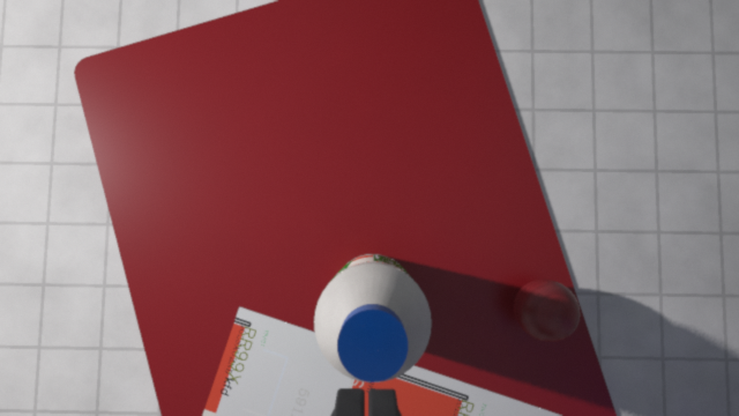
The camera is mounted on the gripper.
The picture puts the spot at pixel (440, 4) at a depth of 31 cm.
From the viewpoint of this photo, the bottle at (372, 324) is 16 cm away.
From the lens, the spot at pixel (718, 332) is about 30 cm away.
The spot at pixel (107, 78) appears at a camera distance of 31 cm.
